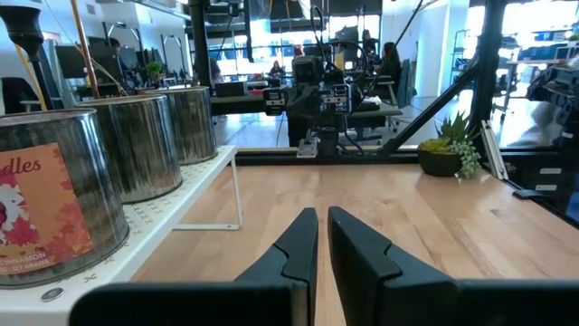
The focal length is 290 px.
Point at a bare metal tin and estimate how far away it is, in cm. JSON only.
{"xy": [190, 104], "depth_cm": 34.1}
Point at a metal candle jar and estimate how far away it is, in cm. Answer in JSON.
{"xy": [63, 222], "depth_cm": 15.9}
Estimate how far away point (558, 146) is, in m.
0.742
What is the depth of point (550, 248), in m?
0.393
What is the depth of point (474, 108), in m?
0.693
